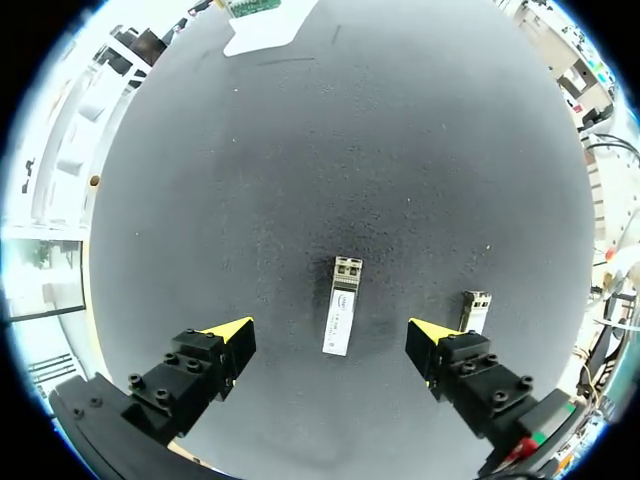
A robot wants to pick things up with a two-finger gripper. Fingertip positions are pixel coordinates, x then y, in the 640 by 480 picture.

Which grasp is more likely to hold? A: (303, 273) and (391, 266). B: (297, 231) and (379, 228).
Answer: A

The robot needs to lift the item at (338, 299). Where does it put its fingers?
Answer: [[311, 303], [373, 313]]

